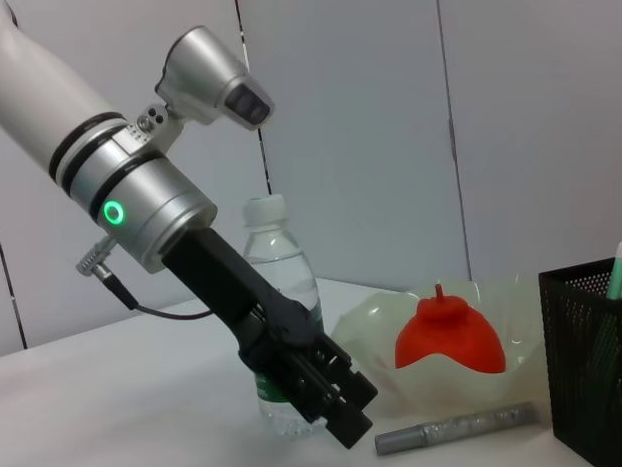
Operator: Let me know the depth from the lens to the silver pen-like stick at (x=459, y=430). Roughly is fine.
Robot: around 41cm
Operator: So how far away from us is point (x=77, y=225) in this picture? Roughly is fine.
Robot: around 86cm
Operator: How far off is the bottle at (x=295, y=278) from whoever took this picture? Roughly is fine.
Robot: around 44cm
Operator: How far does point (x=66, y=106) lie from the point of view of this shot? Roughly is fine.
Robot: around 35cm
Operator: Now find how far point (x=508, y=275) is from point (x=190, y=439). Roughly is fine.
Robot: around 37cm
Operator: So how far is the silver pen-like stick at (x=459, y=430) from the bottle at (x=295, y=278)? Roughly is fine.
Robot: around 15cm
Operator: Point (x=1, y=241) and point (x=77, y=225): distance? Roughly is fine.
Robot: around 10cm
